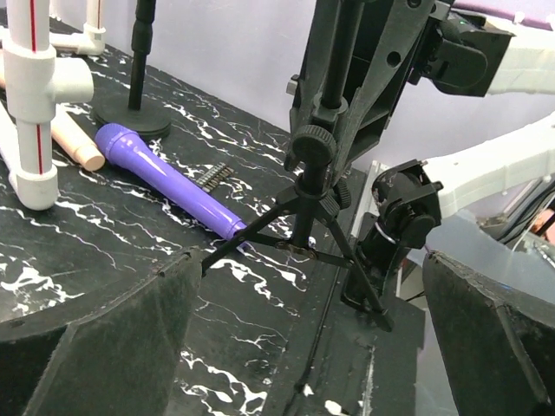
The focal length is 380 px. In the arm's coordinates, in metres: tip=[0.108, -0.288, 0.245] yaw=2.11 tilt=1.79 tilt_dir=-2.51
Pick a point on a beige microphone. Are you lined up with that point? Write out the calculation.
Beige microphone: at (76, 143)
Where the gripper would land if it went straight down: below the picture
Error right in the picture ≈ -0.229 m
Error up in the picture ≈ 0.301 m
Picture right, in the arm's axes = (cos(yaw), sin(yaw)) = (cos(2.11), sin(2.11)) = (-0.513, 0.858)
Picture up, in the arm's axes = (-sin(yaw), cos(yaw)) = (-0.858, -0.513)
Move = error right × picture right + error up × picture up = -0.229 × (-0.513, 0.858) + 0.301 × (-0.858, -0.513) = (-0.141, -0.351) m
Target = tip + move = (0.108, -0.288) + (-0.141, -0.351) = (-0.033, -0.639) m
Length of the move = √((-0.141)² + (-0.351)²) = 0.378 m
Lined up (within 0.02 m)? 0.378 ≥ 0.02, so no
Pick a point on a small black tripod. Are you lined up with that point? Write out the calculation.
Small black tripod: at (314, 199)
Where the gripper would land if it went straight down: below the picture
Error right in the picture ≈ 0.014 m
Error up in the picture ≈ 0.088 m
Picture right, in the arm's axes = (cos(yaw), sin(yaw)) = (cos(2.11), sin(2.11)) = (-0.513, 0.858)
Picture up, in the arm's axes = (-sin(yaw), cos(yaw)) = (-0.858, -0.513)
Move = error right × picture right + error up × picture up = 0.014 × (-0.513, 0.858) + 0.088 × (-0.858, -0.513) = (-0.083, -0.033) m
Target = tip + move = (0.108, -0.288) + (-0.083, -0.033) = (0.025, -0.321) m
Length of the move = √((-0.083)² + (-0.033)²) = 0.089 m
Lined up (within 0.02 m)? 0.089 ≥ 0.02, so no
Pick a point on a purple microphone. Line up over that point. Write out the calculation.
Purple microphone: at (127, 153)
Where the gripper would land if it went straight down: below the picture
Error right in the picture ≈ -0.169 m
Error up in the picture ≈ 0.302 m
Picture right, in the arm's axes = (cos(yaw), sin(yaw)) = (cos(2.11), sin(2.11)) = (-0.513, 0.858)
Picture up, in the arm's axes = (-sin(yaw), cos(yaw)) = (-0.858, -0.513)
Move = error right × picture right + error up × picture up = -0.169 × (-0.513, 0.858) + 0.302 × (-0.858, -0.513) = (-0.172, -0.300) m
Target = tip + move = (0.108, -0.288) + (-0.172, -0.300) = (-0.064, -0.588) m
Length of the move = √((-0.172)² + (-0.300)²) = 0.346 m
Lined up before the move (within 0.02 m)? 0.346 ≥ 0.02, so no
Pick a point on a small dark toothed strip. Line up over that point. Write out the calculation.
Small dark toothed strip: at (217, 173)
Where the gripper would land if it went straight down: below the picture
Error right in the picture ≈ -0.063 m
Error up in the picture ≈ 0.358 m
Picture right, in the arm's axes = (cos(yaw), sin(yaw)) = (cos(2.11), sin(2.11)) = (-0.513, 0.858)
Picture up, in the arm's axes = (-sin(yaw), cos(yaw)) = (-0.858, -0.513)
Move = error right × picture right + error up × picture up = -0.063 × (-0.513, 0.858) + 0.358 × (-0.858, -0.513) = (-0.275, -0.238) m
Target = tip + move = (0.108, -0.288) + (-0.275, -0.238) = (-0.167, -0.526) m
Length of the move = √((-0.275)² + (-0.238)²) = 0.364 m
Lined up before the move (within 0.02 m)? 0.364 ≥ 0.02, so no
